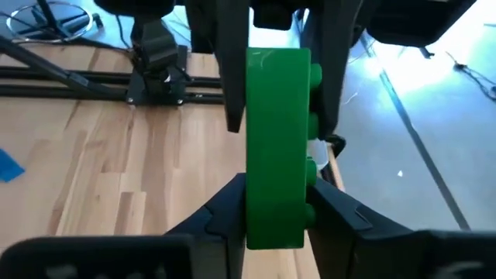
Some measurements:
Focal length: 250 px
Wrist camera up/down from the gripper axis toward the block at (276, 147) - Up
